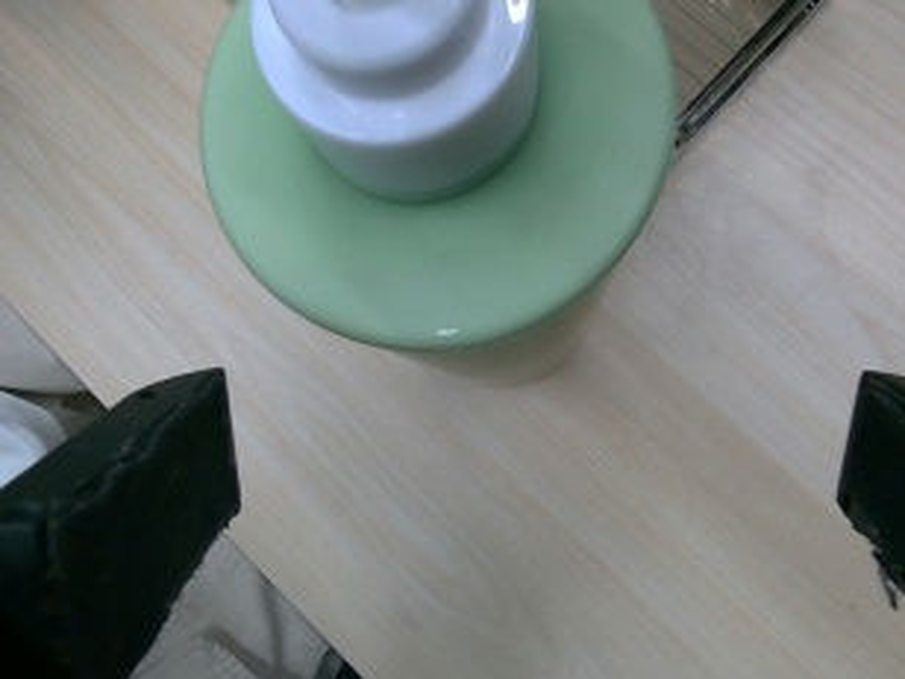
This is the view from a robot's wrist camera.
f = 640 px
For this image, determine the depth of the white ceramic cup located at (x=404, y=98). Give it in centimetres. 7.6 cm
